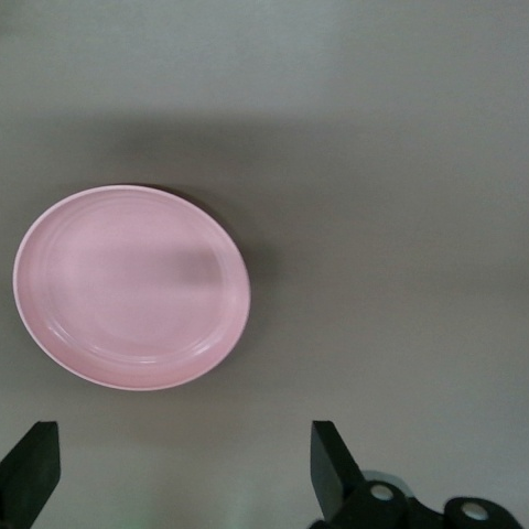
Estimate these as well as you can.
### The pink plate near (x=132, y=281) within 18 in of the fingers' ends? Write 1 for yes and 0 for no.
1

